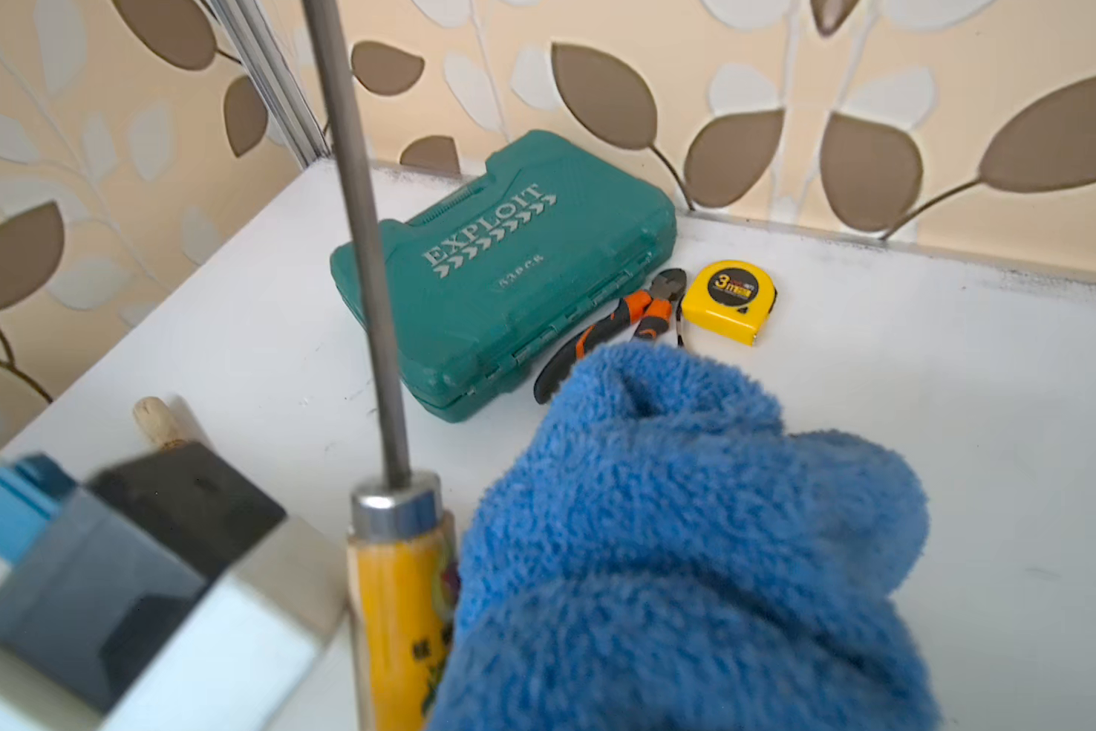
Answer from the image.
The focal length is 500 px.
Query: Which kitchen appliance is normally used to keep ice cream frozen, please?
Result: A freezer
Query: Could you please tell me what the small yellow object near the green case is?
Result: It is a tape measure.
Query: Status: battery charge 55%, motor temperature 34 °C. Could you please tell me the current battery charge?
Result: 55%
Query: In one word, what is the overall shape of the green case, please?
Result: Rectangular
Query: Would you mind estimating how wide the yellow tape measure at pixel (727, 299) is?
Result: 5.8 cm
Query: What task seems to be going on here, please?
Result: Possibly handling a blue cloth
